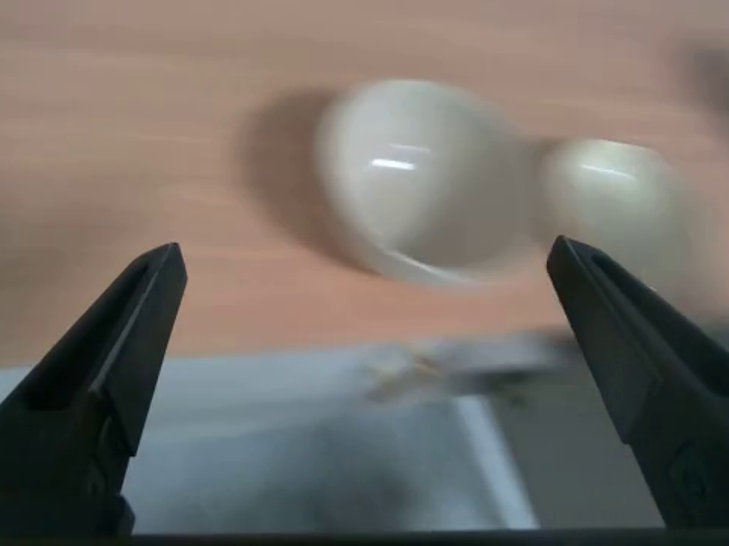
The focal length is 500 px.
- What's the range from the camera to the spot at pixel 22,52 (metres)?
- Roughly 0.311m
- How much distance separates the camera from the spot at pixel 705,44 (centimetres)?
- Roughly 67.5cm
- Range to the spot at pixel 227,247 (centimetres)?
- Roughly 29.6cm
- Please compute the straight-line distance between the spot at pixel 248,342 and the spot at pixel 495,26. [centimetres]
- Roughly 43.1cm
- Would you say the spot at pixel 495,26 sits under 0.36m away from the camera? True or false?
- False
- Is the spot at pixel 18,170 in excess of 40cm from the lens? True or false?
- False
